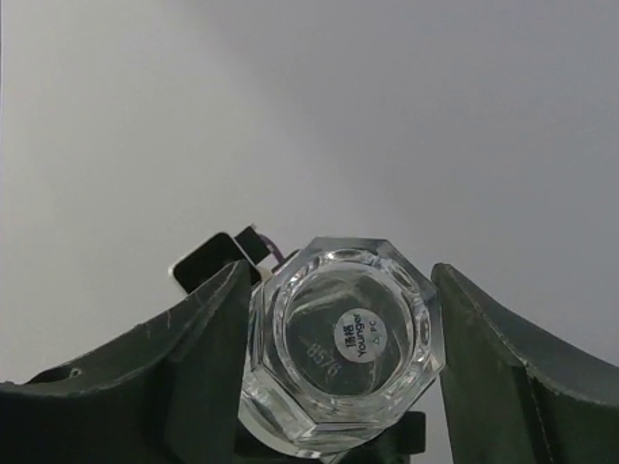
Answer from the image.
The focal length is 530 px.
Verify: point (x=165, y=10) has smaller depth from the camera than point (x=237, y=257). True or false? False
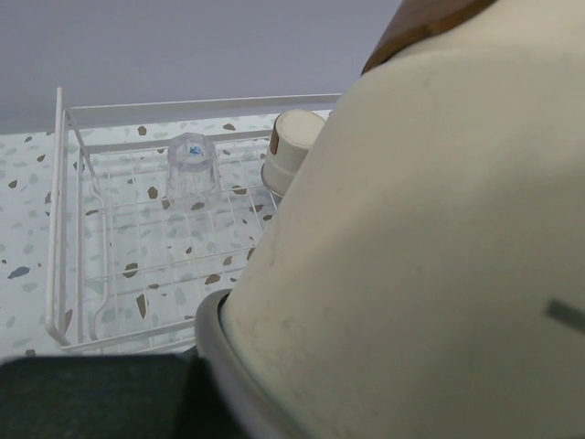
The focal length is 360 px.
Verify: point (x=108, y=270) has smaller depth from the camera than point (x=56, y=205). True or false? False
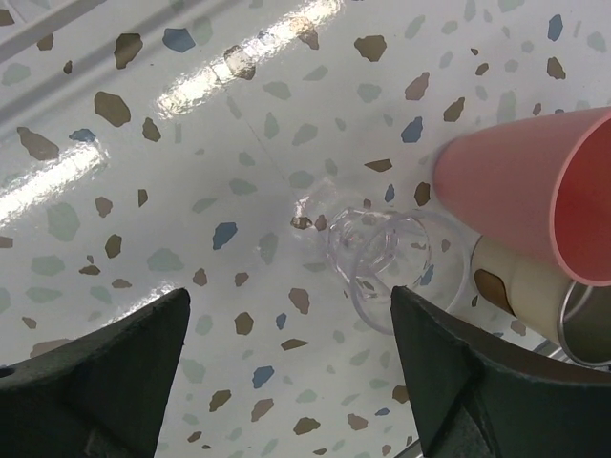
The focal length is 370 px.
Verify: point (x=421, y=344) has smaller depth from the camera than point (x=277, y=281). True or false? True
